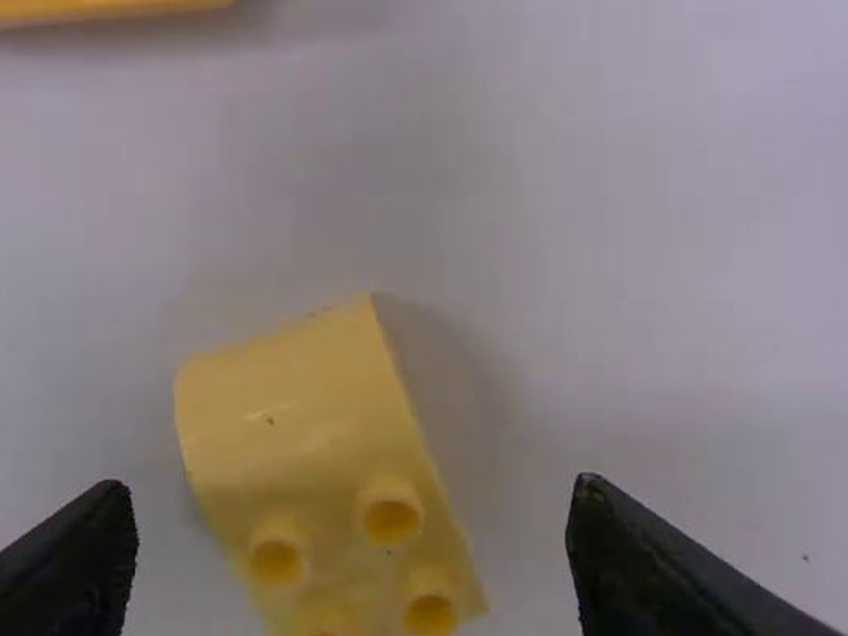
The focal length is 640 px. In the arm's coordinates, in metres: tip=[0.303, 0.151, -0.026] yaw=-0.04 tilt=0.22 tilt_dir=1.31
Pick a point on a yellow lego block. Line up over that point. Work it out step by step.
Yellow lego block: pixel (313, 475)
Spot straight below the gripper: (350, 514)
Offset right in the picture ≈ -0.005 m
Offset up in the picture ≈ 0.014 m
Picture right, in the arm's axes = (cos(yaw), sin(yaw)) = (cos(-0.04), sin(-0.04)) = (0.999, -0.040)
Picture up, in the arm's axes = (-sin(yaw), cos(yaw)) = (0.040, 0.999)
Move = offset right × picture right + offset up × picture up = -0.005 × (0.999, -0.040) + 0.014 × (0.040, 0.999) = (-0.004, 0.014) m
Target = tip + move = (0.303, 0.151) + (-0.004, 0.014) = (0.299, 0.165) m
Length of the move = √((-0.004)² + 0.014²) = 0.015 m
Lined up to begin with (within 0.02 m)? 0.015 < 0.02, so yes
